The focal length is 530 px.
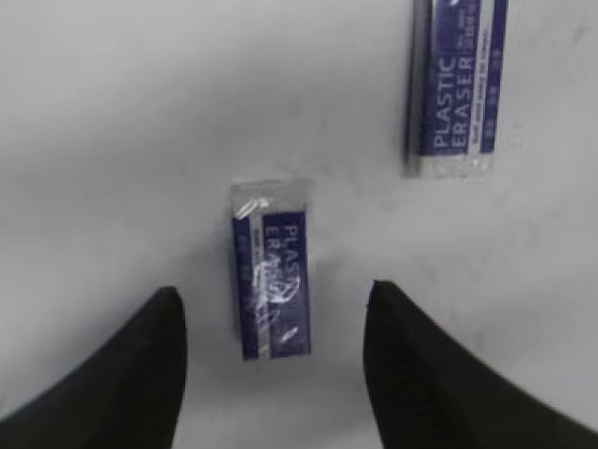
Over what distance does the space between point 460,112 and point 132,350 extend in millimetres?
98

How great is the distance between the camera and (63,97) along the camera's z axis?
132mm

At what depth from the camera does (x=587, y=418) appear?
0.184 metres

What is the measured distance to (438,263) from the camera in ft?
0.522

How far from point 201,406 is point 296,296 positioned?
0.165 ft

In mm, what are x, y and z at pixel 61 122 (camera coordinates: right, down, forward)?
(-61, -26, 134)

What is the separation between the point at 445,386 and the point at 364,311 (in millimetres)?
80

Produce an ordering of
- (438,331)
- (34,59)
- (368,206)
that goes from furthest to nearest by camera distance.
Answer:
(368,206) → (34,59) → (438,331)

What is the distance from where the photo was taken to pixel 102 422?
69 millimetres

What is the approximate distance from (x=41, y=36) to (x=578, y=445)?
0.447ft

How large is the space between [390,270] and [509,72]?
0.209 feet

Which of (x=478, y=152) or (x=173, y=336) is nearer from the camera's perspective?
(x=173, y=336)

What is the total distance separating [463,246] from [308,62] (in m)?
0.070

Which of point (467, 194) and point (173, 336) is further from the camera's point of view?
point (467, 194)

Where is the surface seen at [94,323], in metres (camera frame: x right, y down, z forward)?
(-0.059, 0.028, 0.151)

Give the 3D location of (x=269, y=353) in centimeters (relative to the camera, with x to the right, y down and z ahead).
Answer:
(-0.8, 3.6, 14.9)

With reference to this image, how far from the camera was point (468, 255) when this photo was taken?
159 mm

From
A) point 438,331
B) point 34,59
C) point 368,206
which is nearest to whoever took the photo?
point 438,331

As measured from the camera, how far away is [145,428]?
0.088 meters

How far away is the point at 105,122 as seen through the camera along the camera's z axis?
0.445ft

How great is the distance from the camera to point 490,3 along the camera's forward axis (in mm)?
131

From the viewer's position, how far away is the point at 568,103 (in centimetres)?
14.9

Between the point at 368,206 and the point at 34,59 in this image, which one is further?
the point at 368,206
